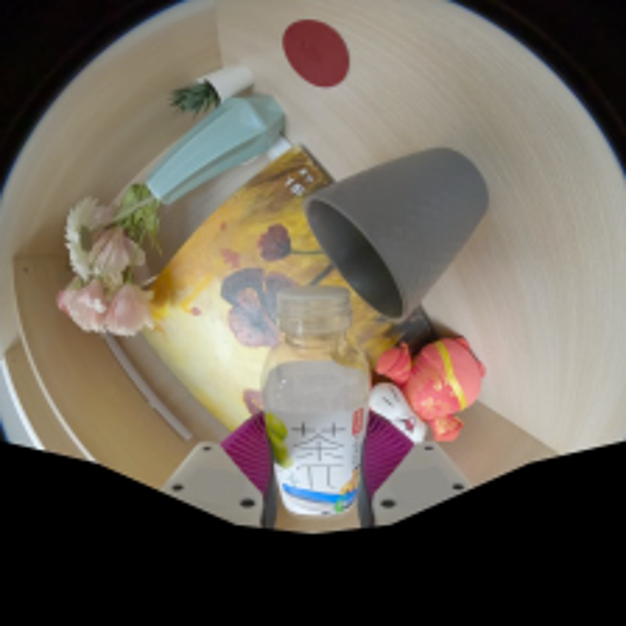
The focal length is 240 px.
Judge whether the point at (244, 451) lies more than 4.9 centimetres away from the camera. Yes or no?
yes
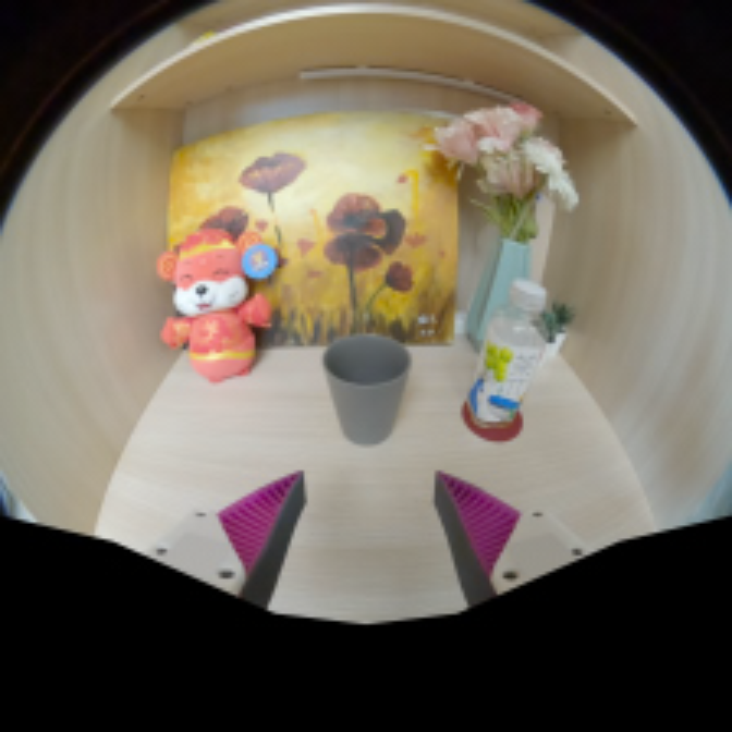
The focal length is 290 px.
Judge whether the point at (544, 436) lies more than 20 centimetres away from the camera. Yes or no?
yes
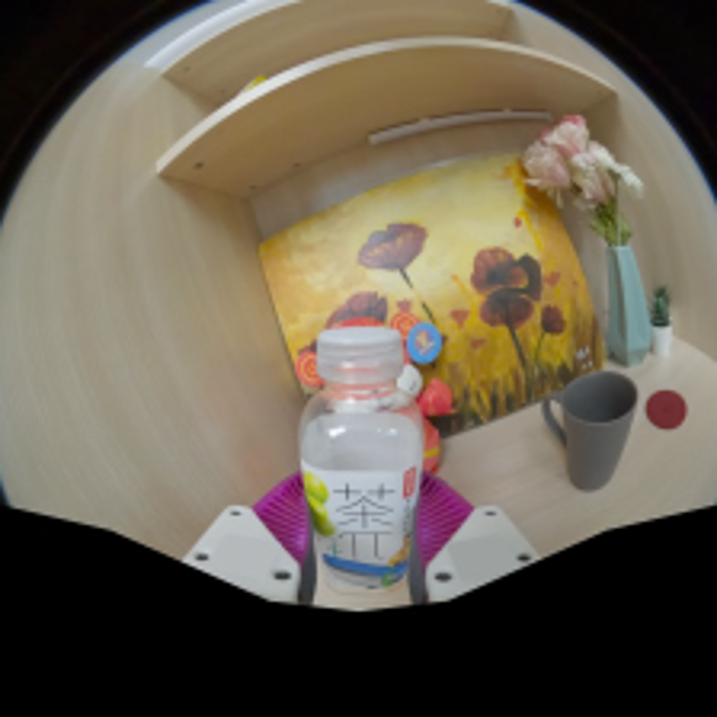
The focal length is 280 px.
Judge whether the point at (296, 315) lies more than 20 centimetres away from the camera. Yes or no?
yes
